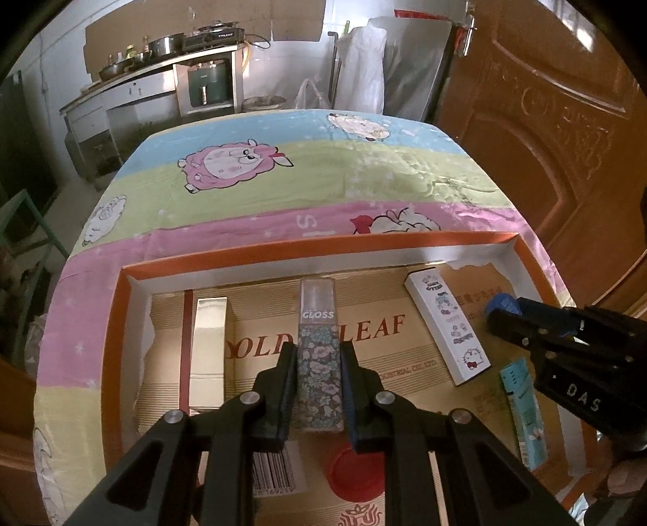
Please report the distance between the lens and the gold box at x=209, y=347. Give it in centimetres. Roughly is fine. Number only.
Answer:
11
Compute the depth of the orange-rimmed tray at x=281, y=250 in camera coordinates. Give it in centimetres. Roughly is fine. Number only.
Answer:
14
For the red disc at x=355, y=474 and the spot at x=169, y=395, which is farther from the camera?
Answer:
spot at x=169, y=395
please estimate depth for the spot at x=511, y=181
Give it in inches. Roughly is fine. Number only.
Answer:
20
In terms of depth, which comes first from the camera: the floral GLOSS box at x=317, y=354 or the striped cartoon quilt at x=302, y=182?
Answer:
floral GLOSS box
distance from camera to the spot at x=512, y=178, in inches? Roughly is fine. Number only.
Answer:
20
